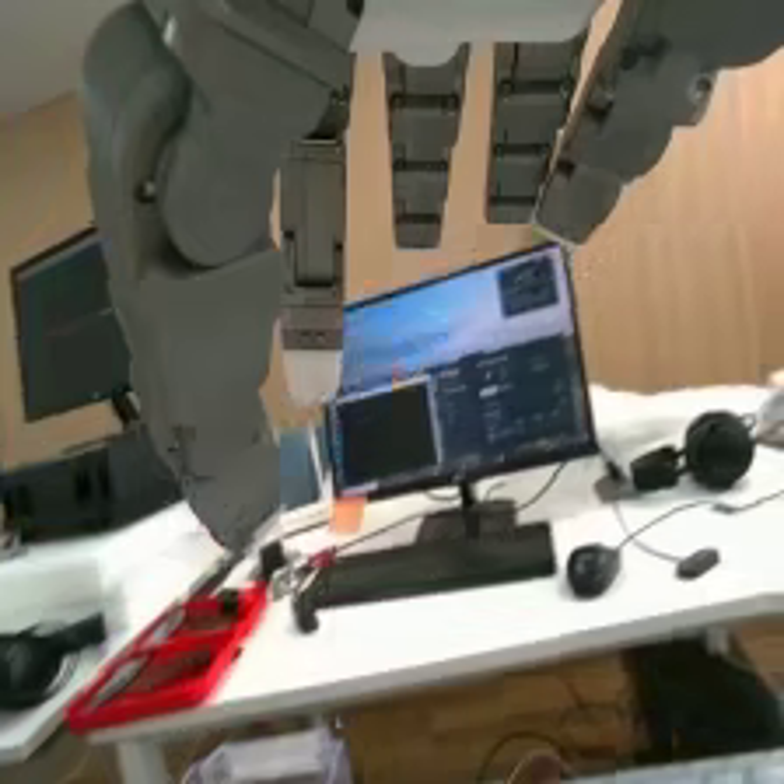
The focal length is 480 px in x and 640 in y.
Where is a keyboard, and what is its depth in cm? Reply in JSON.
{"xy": [526, 551], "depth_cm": 78.3}
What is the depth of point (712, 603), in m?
0.57
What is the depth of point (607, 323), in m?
2.42
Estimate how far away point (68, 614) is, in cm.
94.8
